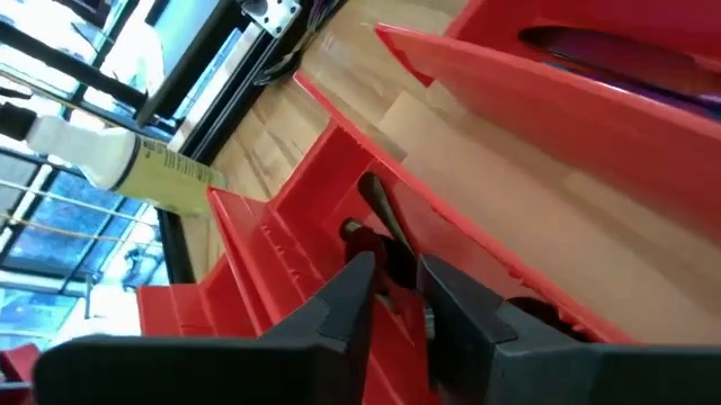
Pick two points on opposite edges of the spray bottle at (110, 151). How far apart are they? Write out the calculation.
Physical size ≈ 6.5 cm
Edges: (98, 187), (118, 129)
Apparent size = √((118 − 98)² + (187 − 129)²) = 61 px
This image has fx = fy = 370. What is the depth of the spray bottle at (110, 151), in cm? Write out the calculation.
Depth = focal length × physical size ÷ apparent size = 370 × 6.5 ÷ 61 = 39.4 cm
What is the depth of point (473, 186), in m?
0.25
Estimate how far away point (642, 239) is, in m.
0.18
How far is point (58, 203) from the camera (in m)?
2.71
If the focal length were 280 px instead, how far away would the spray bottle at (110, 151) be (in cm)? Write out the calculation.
Depth = focal length × physical size ÷ apparent size = 280 × 6.5 ÷ 61 = 29.8 cm
